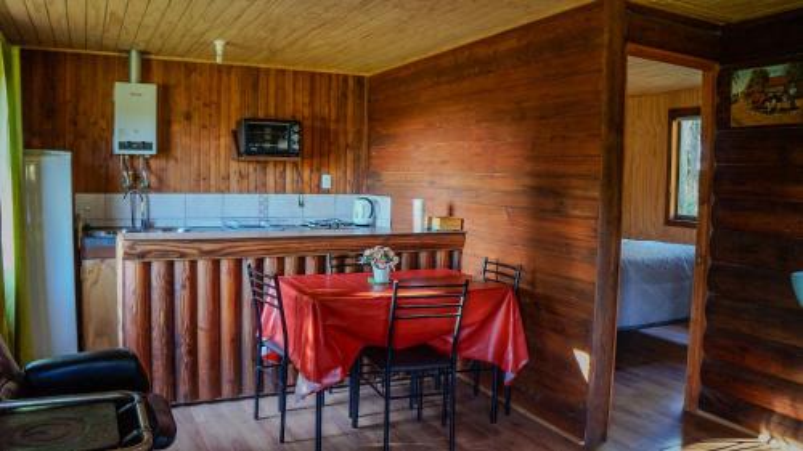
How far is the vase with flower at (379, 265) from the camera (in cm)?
355.9
